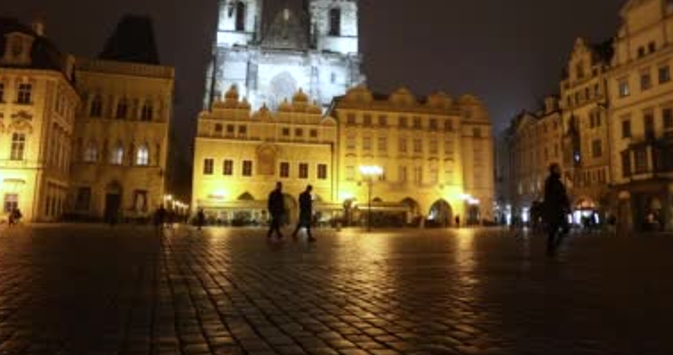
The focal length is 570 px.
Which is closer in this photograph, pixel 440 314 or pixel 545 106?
pixel 440 314

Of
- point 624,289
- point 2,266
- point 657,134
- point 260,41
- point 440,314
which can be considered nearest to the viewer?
point 440,314

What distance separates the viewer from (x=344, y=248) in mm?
14279

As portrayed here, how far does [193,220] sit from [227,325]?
136 ft

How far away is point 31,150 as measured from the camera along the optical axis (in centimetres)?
3810

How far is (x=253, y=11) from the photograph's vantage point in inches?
3070

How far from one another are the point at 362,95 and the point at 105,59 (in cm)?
2442

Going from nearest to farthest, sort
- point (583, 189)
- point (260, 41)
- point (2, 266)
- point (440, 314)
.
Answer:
point (440, 314)
point (2, 266)
point (583, 189)
point (260, 41)

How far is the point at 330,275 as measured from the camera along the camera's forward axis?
25.7ft

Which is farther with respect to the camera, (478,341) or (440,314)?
(440,314)

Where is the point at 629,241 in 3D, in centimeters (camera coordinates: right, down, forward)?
(1055, 228, 2102)

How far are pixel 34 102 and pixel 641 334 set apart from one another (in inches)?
1666

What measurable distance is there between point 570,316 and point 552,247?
6.97m

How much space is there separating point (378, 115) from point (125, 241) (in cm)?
3983

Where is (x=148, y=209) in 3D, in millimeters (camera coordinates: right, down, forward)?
(-15761, 2655, 47193)

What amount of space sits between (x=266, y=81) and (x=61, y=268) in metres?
63.9

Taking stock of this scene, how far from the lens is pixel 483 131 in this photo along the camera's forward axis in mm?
59501

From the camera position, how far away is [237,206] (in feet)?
161

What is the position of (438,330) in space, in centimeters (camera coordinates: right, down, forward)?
(73, 108, 415)

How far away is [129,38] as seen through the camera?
54.5m

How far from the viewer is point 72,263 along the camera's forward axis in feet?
29.9

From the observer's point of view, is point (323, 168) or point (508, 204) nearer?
point (323, 168)

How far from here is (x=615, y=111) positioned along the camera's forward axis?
1706 inches
